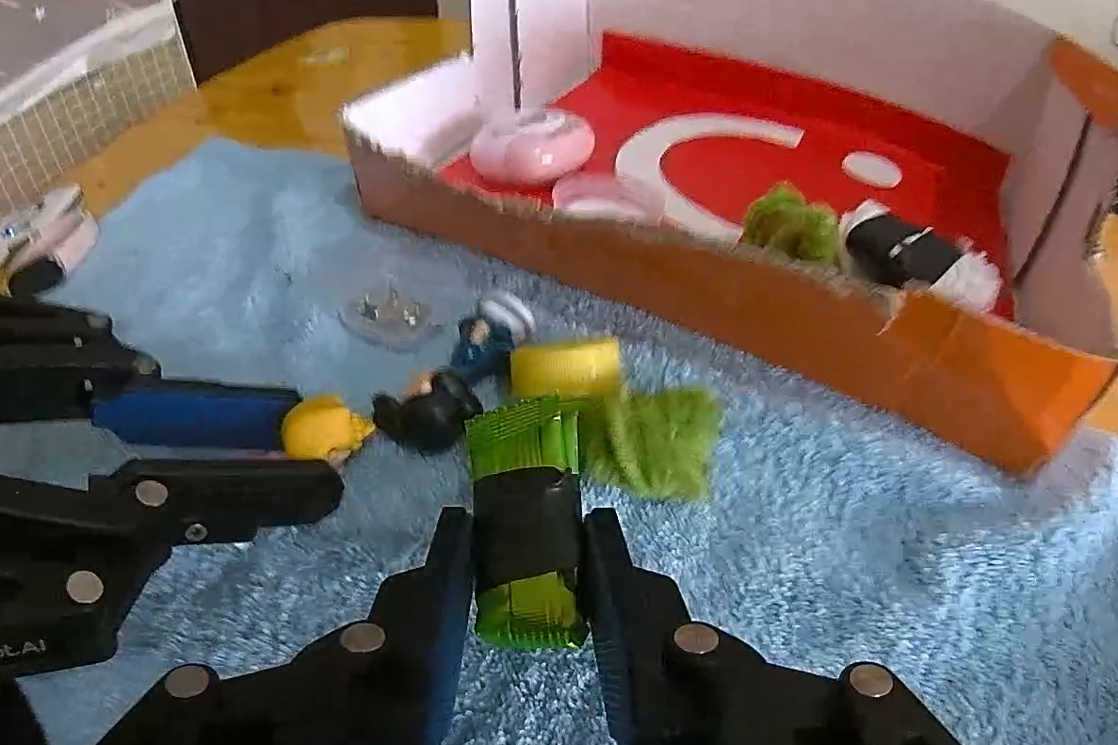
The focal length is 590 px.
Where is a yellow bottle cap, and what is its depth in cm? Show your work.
Position in the image: (564, 367)
Opposite edges: (510, 376), (622, 366)
Size in the image = √((622 − 510)² + (376 − 366)²) = 112 px
Real size ≈ 2.8 cm
Depth = focal length × real size / size in the image = 590 × 2.8 / 112 = 14.8 cm
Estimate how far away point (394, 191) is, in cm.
19.8
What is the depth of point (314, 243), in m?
0.217
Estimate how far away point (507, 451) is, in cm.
12.0
